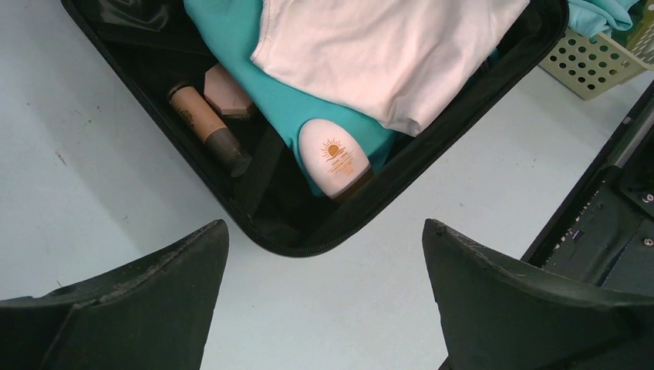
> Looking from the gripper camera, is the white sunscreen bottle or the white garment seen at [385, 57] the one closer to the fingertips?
The white sunscreen bottle.
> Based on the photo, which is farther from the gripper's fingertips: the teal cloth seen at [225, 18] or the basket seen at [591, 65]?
The basket.
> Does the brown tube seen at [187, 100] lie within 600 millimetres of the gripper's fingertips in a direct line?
Yes.
